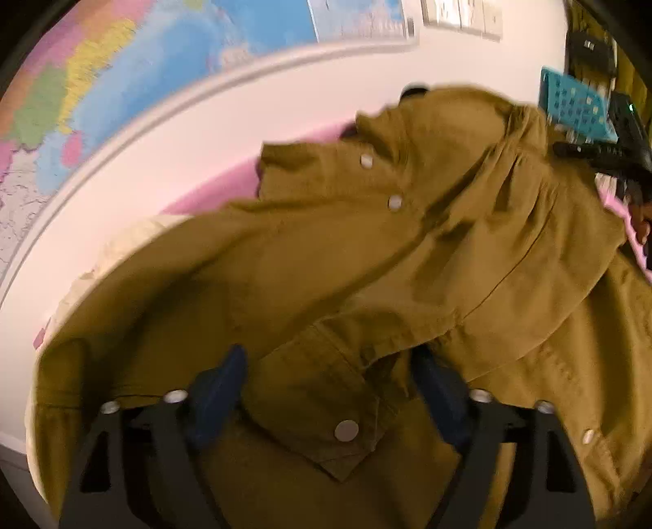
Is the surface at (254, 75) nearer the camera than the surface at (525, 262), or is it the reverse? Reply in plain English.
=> For the surface at (254, 75) versus the surface at (525, 262), closer to the camera is the surface at (525, 262).
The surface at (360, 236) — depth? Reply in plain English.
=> The surface at (360, 236) appears at a camera distance of 17.6 centimeters.
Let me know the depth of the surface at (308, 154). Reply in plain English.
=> The range from the camera to the surface at (308, 154) is 20.8 centimeters.
